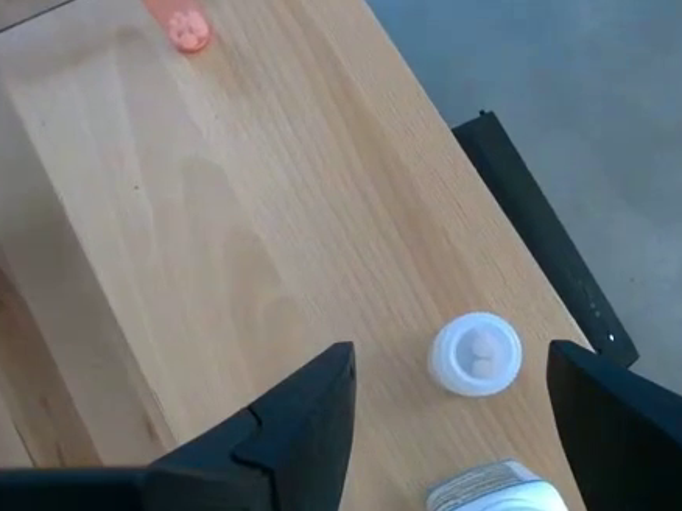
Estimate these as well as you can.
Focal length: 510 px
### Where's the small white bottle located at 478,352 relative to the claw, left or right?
Right

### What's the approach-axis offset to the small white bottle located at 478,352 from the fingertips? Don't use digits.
Seven centimetres

